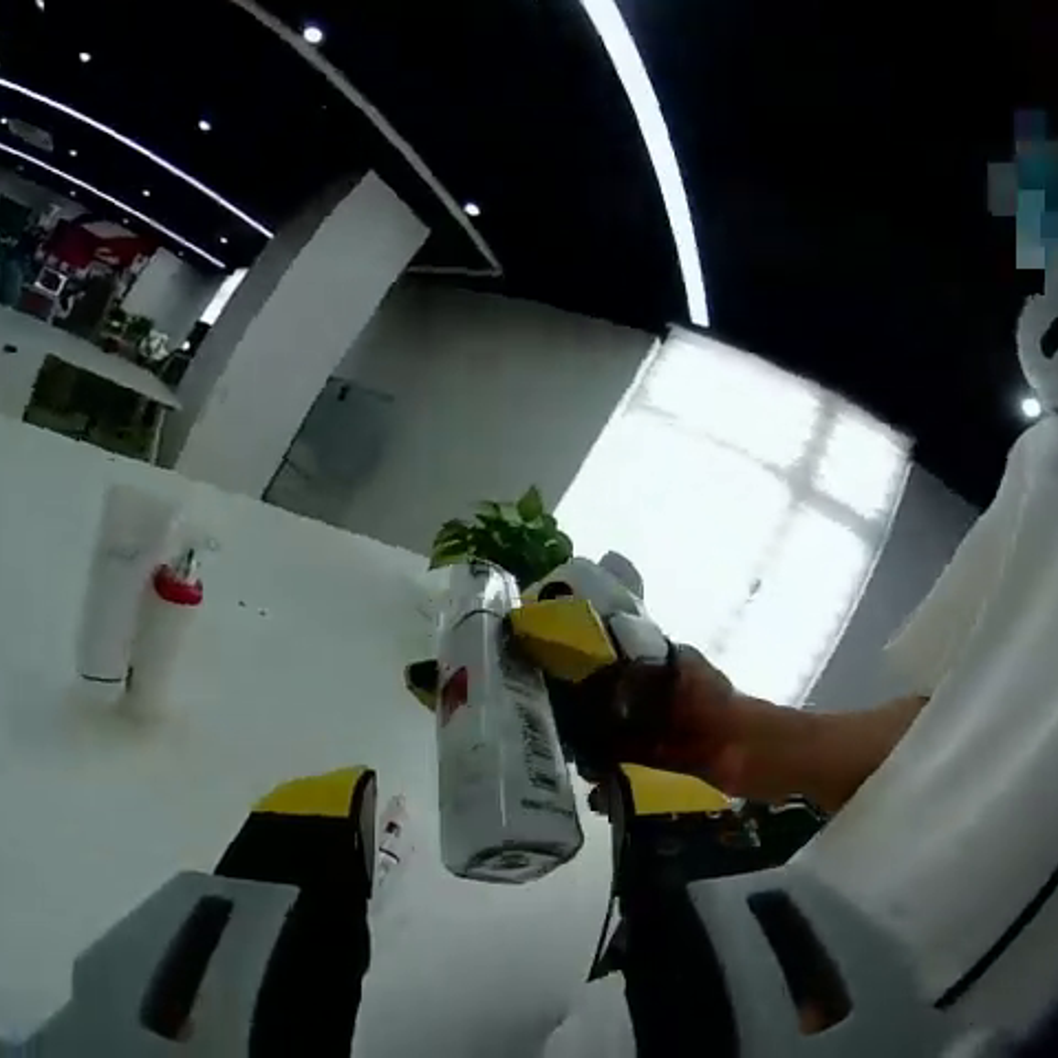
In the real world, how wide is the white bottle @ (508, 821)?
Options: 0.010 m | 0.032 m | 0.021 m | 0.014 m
0.032 m
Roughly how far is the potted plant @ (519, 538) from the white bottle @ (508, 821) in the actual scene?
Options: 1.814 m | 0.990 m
0.990 m
